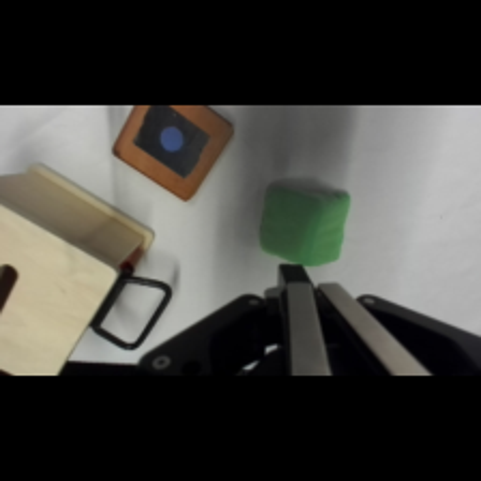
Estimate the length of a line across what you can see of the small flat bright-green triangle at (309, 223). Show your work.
True span ≈ 9.6 cm
Opposite edges: (263, 215), (344, 229)
Span in pixels = √((344 - 263)² + (229 - 215)²) = 82 px
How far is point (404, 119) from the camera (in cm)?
28.7
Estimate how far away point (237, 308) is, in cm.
10.6
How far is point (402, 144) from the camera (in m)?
0.296
